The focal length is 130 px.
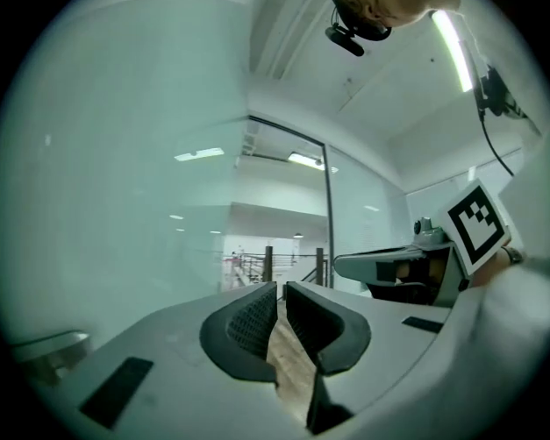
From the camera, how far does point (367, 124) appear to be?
2.116 meters

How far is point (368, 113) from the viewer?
6.082 ft

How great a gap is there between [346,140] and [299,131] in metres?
0.866

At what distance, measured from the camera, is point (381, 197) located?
164.8 centimetres

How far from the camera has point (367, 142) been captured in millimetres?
1873

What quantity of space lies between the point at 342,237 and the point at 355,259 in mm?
1154

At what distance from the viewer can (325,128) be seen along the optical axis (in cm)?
141.5

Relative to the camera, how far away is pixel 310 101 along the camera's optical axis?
146.7 cm

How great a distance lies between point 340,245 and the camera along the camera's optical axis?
1130 millimetres

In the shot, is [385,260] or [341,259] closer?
[385,260]

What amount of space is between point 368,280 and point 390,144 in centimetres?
411.7

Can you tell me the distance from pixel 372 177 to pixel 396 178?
1305mm

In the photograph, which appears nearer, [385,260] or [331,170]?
[385,260]

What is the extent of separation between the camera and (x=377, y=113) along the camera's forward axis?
179.3 cm

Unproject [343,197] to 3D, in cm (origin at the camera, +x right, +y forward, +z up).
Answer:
(71.0, 127.0, 23.2)

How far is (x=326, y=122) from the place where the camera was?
147.5 centimetres

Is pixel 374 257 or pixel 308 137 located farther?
pixel 308 137

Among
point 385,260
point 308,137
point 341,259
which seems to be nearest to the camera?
point 385,260

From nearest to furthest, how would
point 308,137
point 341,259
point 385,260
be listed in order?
point 385,260 → point 341,259 → point 308,137

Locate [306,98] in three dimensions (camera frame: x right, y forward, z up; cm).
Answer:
(43.9, 145.1, 173.0)

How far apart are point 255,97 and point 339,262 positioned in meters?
1.673

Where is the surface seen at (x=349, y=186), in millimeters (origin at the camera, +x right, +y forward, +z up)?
(849, 1362, 385)
